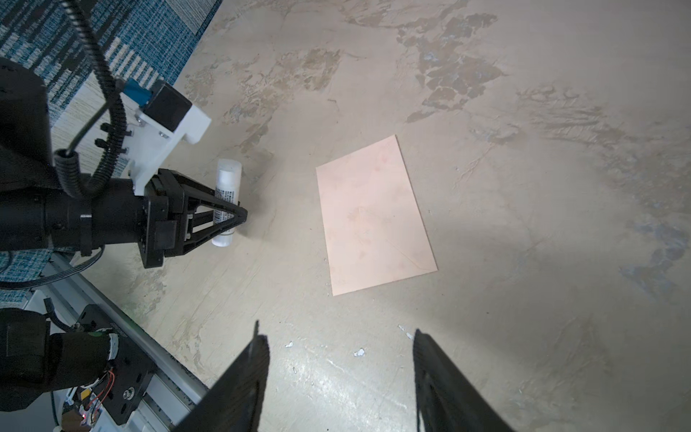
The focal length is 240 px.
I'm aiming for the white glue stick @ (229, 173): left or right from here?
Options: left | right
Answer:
left
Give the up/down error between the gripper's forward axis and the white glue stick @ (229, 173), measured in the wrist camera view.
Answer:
2 millimeters up
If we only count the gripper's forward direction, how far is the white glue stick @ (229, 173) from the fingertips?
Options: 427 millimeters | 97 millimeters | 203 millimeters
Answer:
203 millimeters
